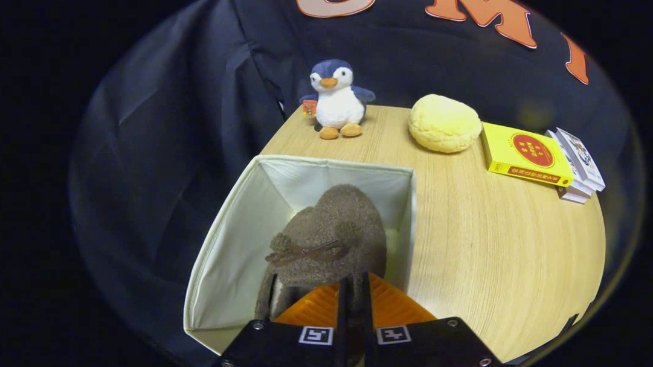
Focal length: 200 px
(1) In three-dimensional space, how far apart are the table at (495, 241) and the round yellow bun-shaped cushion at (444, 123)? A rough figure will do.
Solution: 279 mm.
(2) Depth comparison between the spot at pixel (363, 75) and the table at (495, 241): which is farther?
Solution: The spot at pixel (363, 75).
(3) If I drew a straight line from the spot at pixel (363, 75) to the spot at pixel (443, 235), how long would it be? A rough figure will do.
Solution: 637 mm.
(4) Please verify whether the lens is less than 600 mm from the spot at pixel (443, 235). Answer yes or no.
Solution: Yes.
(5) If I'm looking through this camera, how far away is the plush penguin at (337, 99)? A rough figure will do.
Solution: 428 mm.
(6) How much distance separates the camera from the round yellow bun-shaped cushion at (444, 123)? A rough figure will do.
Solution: 326 mm.
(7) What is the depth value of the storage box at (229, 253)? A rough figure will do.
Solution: 198 mm.
